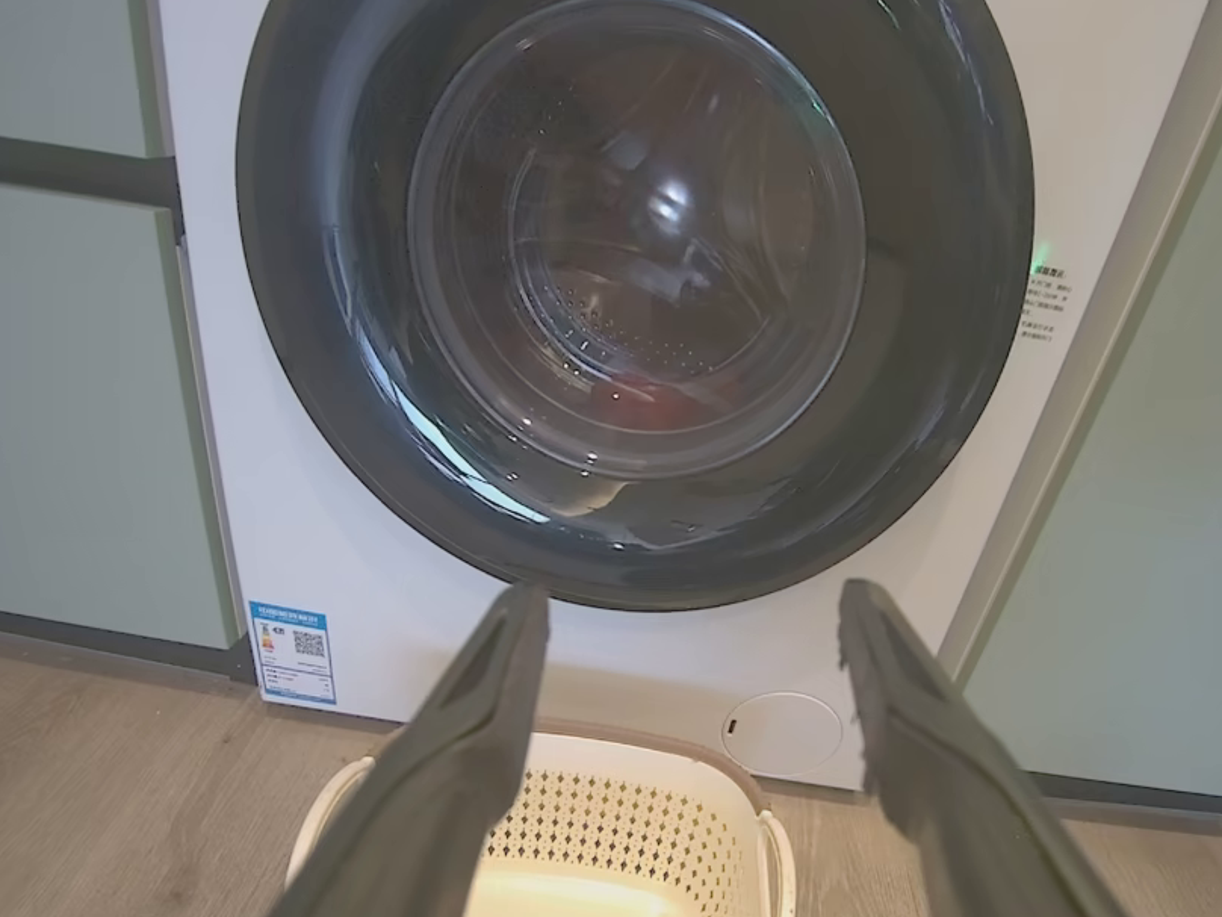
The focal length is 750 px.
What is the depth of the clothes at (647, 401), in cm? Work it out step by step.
Real size: about 10.2 cm
Edges: (592, 401), (723, 401)
Size in pixels = 723 - 592 = 131 px
Depth = focal length * real size / size in pixels = 750 * 10.2 / 131 = 58.4 cm
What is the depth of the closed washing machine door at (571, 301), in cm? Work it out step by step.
Real size: about 49.4 cm
Edges: (259, 301), (1021, 301)
Size in pixels = 1021 - 259 = 762 px
Depth = focal length * real size / size in pixels = 750 * 49.4 / 762 = 48.6 cm
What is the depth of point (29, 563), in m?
0.641
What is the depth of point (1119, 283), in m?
0.500
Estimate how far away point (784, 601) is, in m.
0.631
